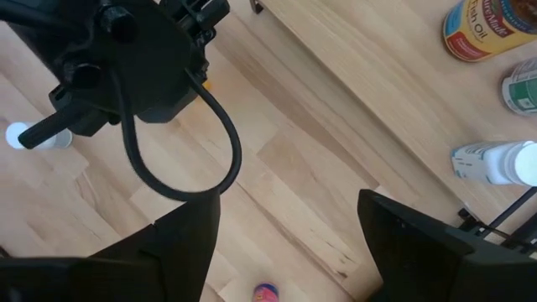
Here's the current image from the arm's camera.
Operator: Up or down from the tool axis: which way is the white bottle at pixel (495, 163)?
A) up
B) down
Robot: B
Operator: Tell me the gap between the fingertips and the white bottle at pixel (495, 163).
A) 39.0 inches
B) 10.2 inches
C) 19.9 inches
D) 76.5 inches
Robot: B
